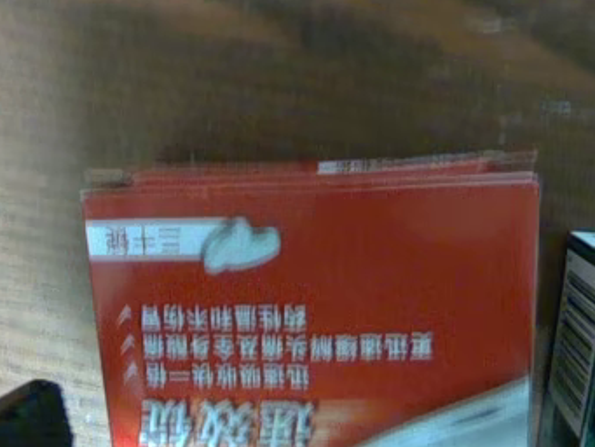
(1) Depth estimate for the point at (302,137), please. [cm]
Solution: It's about 11.3 cm away.
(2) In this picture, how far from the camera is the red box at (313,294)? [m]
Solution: It's 0.088 m away.
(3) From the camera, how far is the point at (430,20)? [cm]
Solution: The camera is 10.6 cm from the point at (430,20).
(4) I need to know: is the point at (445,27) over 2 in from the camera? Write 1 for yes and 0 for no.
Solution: 1
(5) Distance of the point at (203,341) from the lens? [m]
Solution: It's roughly 0.092 m from the lens.
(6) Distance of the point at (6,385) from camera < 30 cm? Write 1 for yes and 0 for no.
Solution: 1
